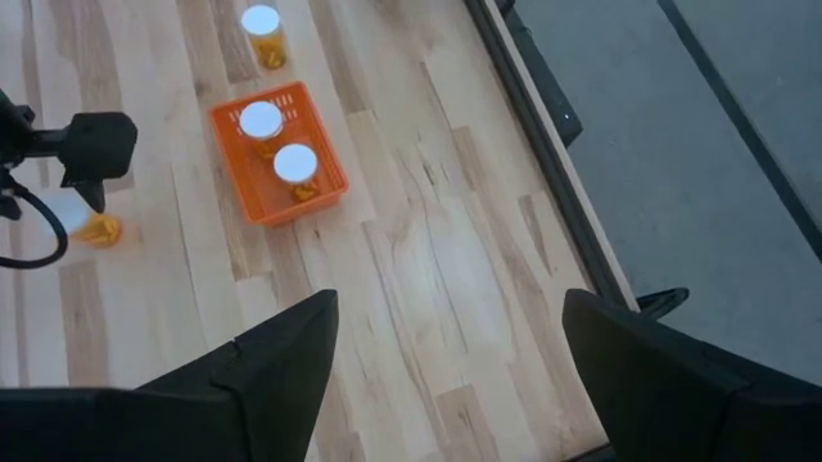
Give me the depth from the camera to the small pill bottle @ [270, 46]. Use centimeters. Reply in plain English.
It's about 52.1cm away.
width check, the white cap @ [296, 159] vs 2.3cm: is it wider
Yes
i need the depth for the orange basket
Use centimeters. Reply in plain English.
It's roughly 49.8cm from the lens.
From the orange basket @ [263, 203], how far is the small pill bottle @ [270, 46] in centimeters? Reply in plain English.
About 20.0cm, straight-line.
